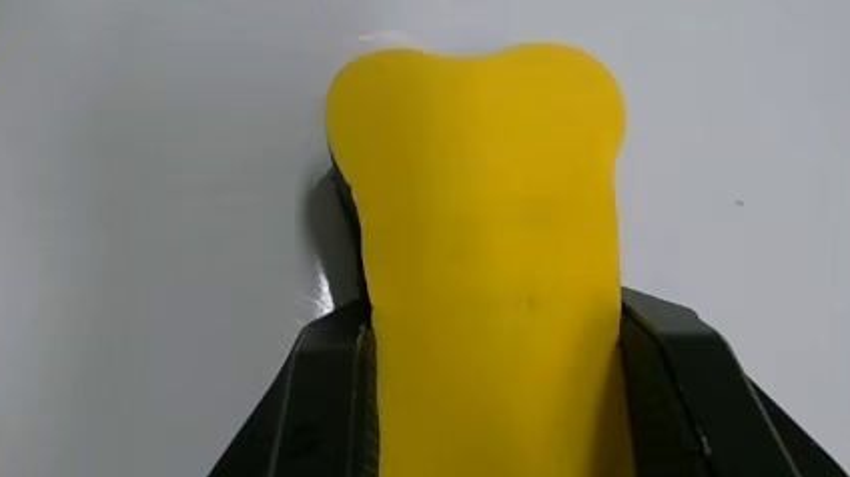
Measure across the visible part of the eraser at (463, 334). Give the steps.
True size ≈ 2.7 cm
Endpoints: (375, 337), (618, 330)
Size in the image = √((618 − 375)² + (337 − 330)²) = 243 px
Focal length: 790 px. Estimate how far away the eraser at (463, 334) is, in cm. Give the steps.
Depth = focal length × true size / size in the image = 790 × 2.7 / 243 = 8.8 cm
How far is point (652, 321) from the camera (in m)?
0.085
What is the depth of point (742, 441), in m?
0.068
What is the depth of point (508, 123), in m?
0.095
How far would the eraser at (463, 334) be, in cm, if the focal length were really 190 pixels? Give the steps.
Depth = focal length × true size / size in the image = 190 × 2.7 / 243 = 2.1 cm
